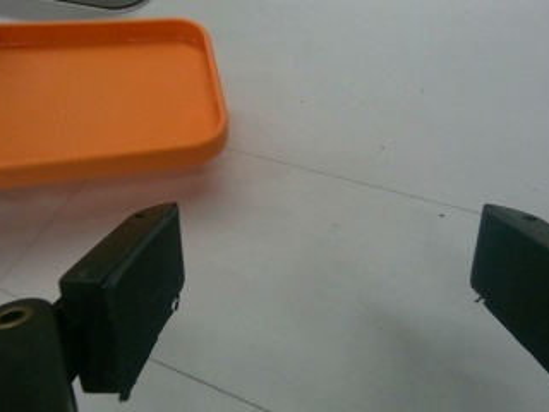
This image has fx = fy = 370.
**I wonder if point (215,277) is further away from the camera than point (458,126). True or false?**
false

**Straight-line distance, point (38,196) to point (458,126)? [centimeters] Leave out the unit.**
19.8

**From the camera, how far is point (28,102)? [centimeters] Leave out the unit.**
15.3

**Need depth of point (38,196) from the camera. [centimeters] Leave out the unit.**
17.5

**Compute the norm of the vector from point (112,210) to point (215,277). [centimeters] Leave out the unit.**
6.0

